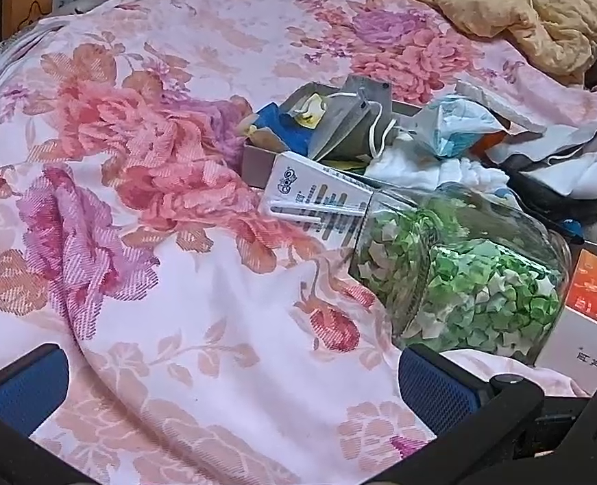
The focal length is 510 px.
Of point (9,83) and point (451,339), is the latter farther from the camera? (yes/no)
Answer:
no
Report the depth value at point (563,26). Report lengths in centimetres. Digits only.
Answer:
80.9
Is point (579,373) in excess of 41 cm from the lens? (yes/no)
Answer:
no
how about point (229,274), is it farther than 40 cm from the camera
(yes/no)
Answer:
no
